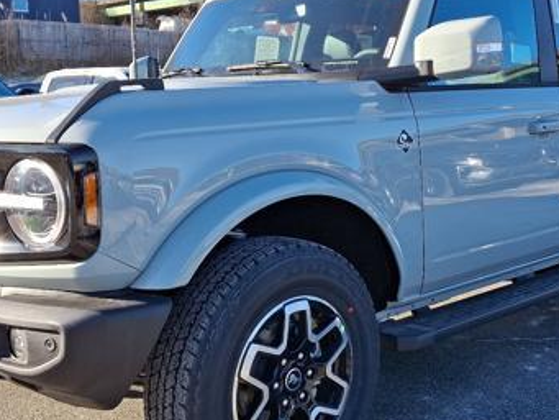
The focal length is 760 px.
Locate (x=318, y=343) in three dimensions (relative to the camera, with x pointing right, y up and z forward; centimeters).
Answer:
(14, -47, 265)

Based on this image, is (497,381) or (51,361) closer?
(51,361)

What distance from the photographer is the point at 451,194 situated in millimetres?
3113

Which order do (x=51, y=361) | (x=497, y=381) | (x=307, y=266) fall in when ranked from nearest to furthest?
(x=51, y=361) < (x=307, y=266) < (x=497, y=381)

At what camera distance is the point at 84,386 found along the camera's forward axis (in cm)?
214

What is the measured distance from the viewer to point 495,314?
328 cm

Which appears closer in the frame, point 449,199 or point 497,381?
point 449,199

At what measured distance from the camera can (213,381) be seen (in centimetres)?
229

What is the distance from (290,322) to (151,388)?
1.69 feet

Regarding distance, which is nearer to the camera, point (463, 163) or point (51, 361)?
point (51, 361)

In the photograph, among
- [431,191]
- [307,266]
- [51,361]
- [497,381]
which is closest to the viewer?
[51,361]

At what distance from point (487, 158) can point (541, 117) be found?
501mm

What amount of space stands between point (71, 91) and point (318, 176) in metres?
1.03

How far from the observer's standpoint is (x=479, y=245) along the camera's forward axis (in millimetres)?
3312

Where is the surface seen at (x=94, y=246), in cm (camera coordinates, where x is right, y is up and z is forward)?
(-53, -11, 217)

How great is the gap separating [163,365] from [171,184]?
55cm

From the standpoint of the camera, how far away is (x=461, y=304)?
11.1ft

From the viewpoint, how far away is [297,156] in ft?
8.51

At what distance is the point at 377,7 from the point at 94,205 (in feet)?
5.45

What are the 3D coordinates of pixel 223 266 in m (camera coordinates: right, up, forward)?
(-0.18, -0.18, 2.40)

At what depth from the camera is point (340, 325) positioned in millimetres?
2681

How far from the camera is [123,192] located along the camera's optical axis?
7.22 feet

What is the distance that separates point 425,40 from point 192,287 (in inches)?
50.3
